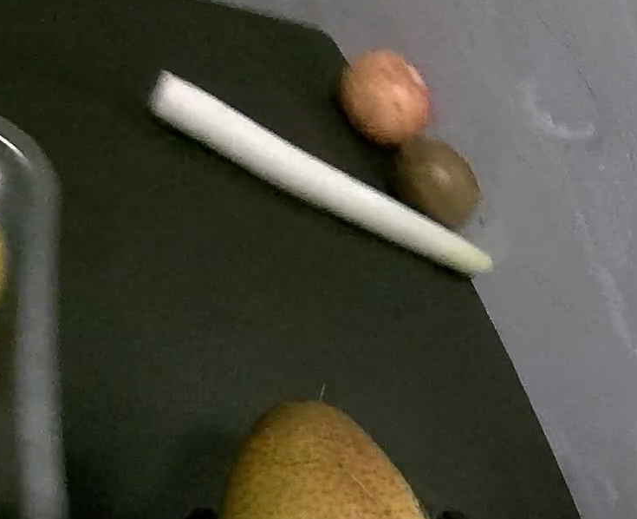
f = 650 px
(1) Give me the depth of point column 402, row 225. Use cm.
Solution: 38.7 centimetres
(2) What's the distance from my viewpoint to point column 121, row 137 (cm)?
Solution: 29.9 centimetres
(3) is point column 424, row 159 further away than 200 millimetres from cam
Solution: yes
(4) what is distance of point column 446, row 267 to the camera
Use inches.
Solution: 17.0 inches
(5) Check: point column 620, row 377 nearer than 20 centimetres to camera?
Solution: no
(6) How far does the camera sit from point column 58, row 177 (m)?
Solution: 0.263 metres
